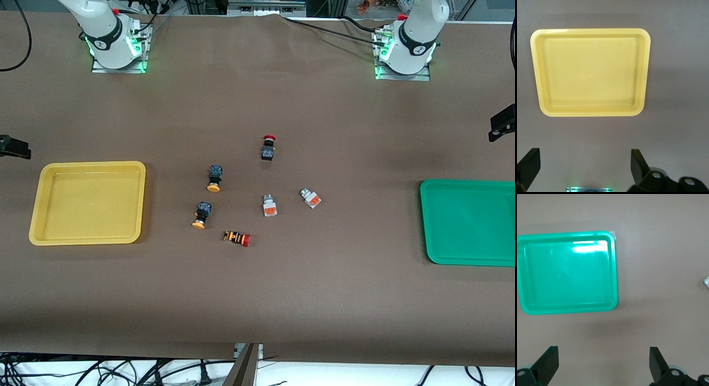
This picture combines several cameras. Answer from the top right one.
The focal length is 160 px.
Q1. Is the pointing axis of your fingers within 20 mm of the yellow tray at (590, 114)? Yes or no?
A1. No.

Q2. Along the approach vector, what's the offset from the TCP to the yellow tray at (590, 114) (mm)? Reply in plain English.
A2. 339 mm along the approach axis.

